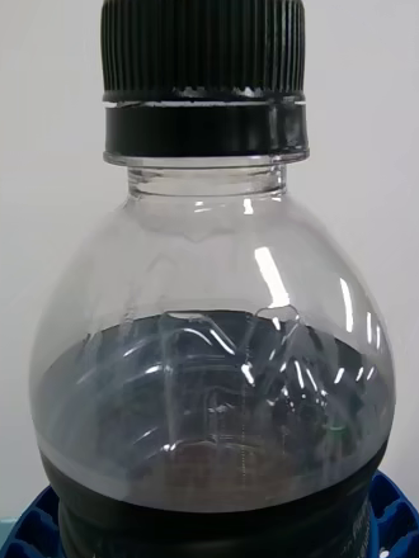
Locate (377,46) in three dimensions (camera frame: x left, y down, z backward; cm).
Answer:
(-17.2, -23.7, -51.9)

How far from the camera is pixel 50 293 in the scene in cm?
33.4

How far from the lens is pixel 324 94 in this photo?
0.483 metres

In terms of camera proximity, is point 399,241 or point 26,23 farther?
point 399,241

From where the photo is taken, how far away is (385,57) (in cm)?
53.4

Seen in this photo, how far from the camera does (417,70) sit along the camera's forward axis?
0.578 m

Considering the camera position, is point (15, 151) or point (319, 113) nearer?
point (15, 151)

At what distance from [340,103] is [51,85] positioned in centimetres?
30.4

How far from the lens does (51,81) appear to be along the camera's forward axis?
30.7cm

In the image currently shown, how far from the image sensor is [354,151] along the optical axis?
1.769ft

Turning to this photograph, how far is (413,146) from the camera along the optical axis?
2.022 ft

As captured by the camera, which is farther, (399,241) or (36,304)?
(399,241)

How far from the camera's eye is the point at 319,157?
19.71 inches

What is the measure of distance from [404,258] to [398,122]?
185 millimetres

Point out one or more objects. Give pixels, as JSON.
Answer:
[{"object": "bottle", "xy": [206, 414]}]

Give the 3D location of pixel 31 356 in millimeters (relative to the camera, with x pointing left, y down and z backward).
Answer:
(120, 53, -335)

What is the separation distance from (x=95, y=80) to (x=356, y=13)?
292mm

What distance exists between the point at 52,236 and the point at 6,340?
0.073 m
